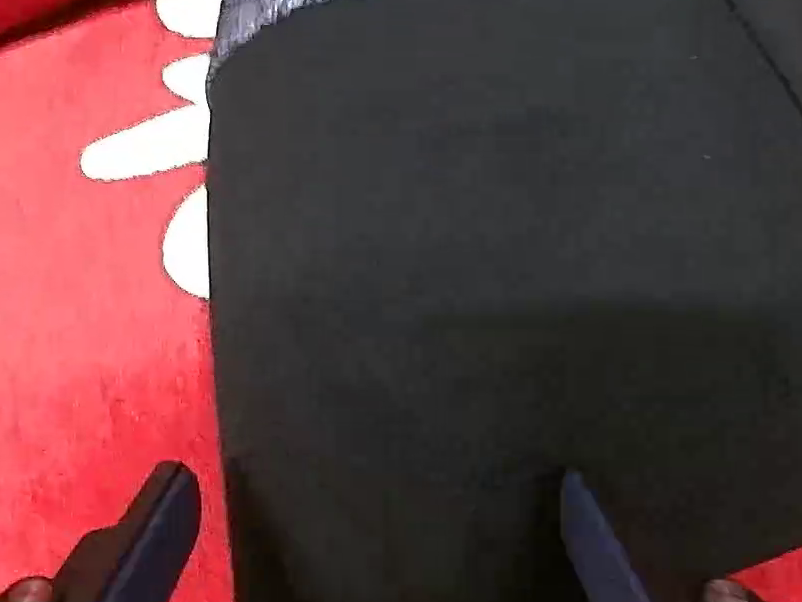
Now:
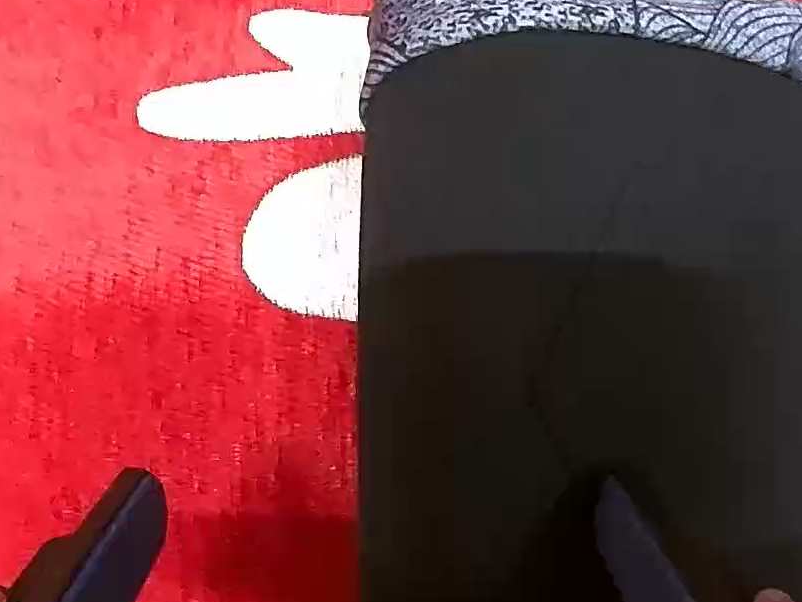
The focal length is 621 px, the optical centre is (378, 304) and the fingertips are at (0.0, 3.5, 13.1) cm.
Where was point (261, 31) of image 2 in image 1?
[170, 78]
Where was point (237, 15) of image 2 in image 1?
[152, 70]
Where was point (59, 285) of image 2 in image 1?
[31, 318]
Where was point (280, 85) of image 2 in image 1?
[186, 119]
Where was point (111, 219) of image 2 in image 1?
[65, 255]
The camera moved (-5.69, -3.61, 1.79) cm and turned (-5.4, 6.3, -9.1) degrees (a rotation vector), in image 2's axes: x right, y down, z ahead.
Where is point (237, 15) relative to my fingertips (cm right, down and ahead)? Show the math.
Match in image 1: (152, 70)
Lens distortion: too large to triangulate
Depth by eye: about 21.8 cm
Right of the camera: about -5.5 cm
Down from the camera: about -11.2 cm
Offset = (right, down, depth) - fingertips = (-5.5, -11.2, 21.8) - (0.0, 3.5, 13.1) = (-5.5, -14.7, 8.7) cm
Between the fingers? no
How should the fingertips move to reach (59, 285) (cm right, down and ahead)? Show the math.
Match in image 1: (31, 318)
Lens distortion: too large to triangulate
Depth by eye: about 19.4 cm
Right of the camera: about -11.0 cm
Down from the camera: about -0.6 cm
Offset = (right, down, depth) - fingertips = (-11.0, -0.6, 19.4) - (0.0, 3.5, 13.1) = (-11.0, -4.1, 6.3) cm
Between the fingers? no
